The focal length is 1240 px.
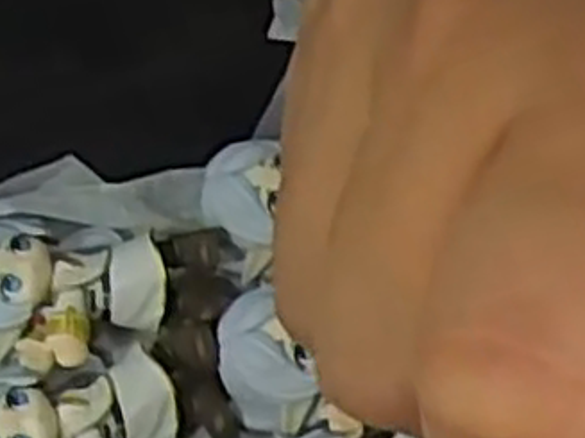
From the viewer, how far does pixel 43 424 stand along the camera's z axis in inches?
9.95

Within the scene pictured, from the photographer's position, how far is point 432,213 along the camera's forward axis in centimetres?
12.9

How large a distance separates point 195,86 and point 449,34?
0.153m

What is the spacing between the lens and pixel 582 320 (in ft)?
0.369

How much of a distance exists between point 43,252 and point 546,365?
7.00 inches

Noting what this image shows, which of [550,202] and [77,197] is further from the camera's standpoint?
[77,197]

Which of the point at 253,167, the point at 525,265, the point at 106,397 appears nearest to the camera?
the point at 525,265

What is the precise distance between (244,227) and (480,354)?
0.574ft

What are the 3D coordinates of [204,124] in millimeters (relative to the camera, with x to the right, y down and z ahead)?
(-21, -22, 291)

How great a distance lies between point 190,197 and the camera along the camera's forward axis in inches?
12.21

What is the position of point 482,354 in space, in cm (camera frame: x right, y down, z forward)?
(1.7, 1.2, 11.4)

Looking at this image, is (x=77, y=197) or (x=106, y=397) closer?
(x=106, y=397)

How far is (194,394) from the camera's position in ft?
0.902

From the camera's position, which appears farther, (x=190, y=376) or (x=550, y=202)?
(x=190, y=376)

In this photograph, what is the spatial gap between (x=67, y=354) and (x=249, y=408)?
0.138ft

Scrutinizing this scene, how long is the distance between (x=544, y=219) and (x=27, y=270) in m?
0.175

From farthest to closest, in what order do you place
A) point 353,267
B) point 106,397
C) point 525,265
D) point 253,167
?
point 253,167, point 106,397, point 353,267, point 525,265

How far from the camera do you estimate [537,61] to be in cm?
12.6

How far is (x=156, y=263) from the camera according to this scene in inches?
10.97

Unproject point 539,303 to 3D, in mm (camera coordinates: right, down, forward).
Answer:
(22, 7, 113)

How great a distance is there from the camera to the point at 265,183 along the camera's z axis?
285 mm

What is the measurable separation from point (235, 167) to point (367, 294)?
15.4 cm

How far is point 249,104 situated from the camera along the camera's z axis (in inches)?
11.34
